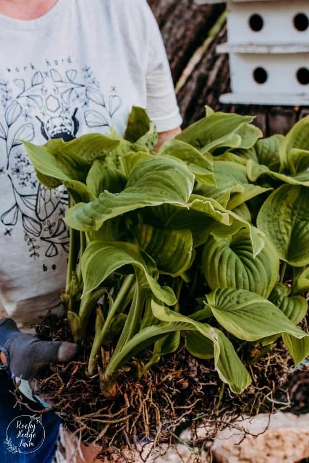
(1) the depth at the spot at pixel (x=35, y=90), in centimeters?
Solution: 110.1
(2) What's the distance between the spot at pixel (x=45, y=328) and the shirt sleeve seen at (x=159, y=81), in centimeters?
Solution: 47.6
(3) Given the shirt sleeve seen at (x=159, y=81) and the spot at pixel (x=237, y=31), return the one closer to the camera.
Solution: shirt sleeve seen at (x=159, y=81)
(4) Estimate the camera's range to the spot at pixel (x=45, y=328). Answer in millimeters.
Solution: 1041
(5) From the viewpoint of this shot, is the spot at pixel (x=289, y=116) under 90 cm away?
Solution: no
